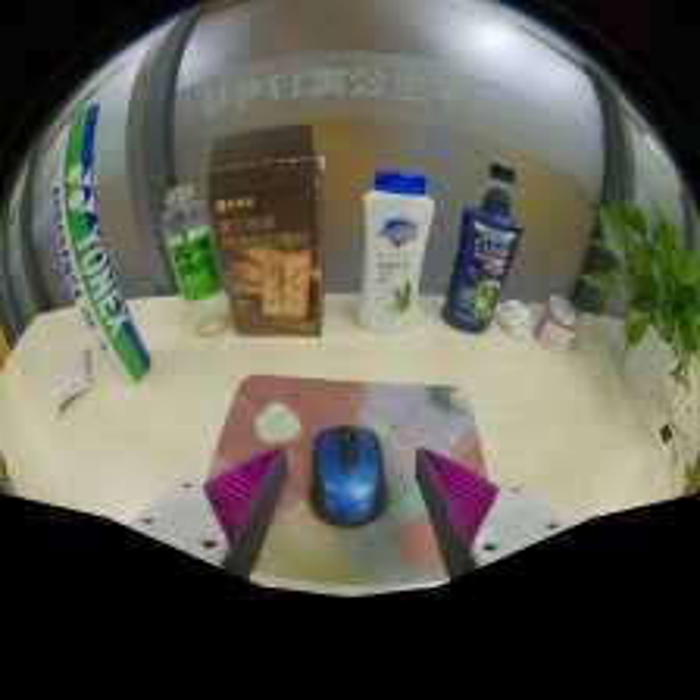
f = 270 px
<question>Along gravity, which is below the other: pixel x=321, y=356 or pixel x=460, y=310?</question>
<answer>Pixel x=321, y=356.</answer>
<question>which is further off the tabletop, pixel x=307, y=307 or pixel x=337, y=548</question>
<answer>Pixel x=307, y=307.</answer>
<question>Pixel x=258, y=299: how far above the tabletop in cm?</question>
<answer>Roughly 5.9 cm.</answer>
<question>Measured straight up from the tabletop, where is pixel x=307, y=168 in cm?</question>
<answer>Roughly 20.9 cm.</answer>
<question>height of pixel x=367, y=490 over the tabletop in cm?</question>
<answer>Roughly 4.0 cm.</answer>
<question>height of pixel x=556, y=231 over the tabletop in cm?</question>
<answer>Roughly 14.6 cm.</answer>
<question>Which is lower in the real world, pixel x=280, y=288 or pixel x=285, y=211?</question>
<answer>Pixel x=280, y=288.</answer>
